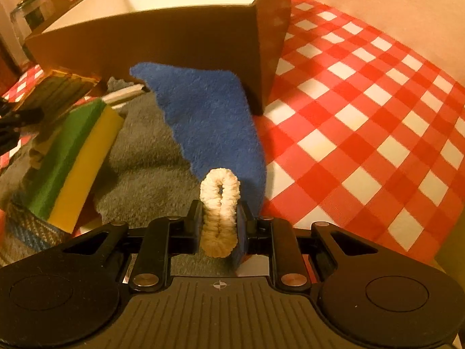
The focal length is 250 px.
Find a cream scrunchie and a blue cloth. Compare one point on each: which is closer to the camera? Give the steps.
Cream scrunchie: at (220, 210), depth ~ 13.1 cm
Blue cloth: at (210, 112), depth ~ 19.2 cm
Comparison: 13.1 < 19.2
Answer: cream scrunchie
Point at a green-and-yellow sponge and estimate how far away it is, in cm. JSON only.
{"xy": [75, 163], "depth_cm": 17.3}
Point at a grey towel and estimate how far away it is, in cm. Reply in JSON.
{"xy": [149, 163], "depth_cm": 19.9}
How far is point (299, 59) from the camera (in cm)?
29.4
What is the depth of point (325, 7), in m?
0.374
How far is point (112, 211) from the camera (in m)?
0.185
